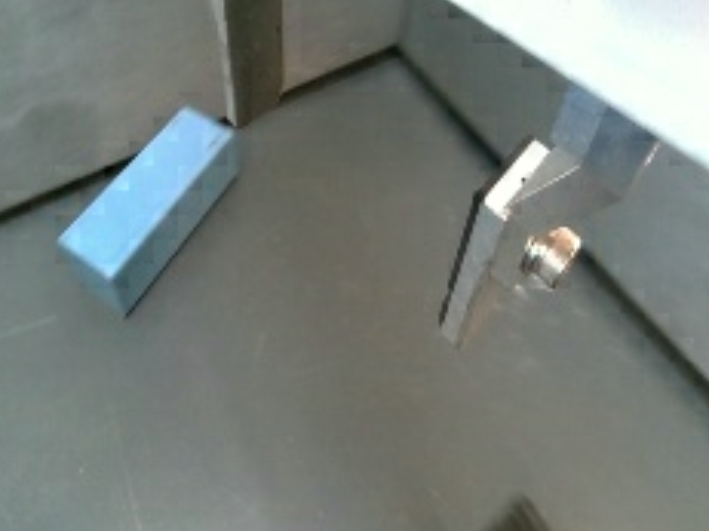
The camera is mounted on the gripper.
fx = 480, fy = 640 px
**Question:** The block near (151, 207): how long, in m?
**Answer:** 0.10 m

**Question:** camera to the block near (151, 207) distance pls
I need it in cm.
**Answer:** 26 cm

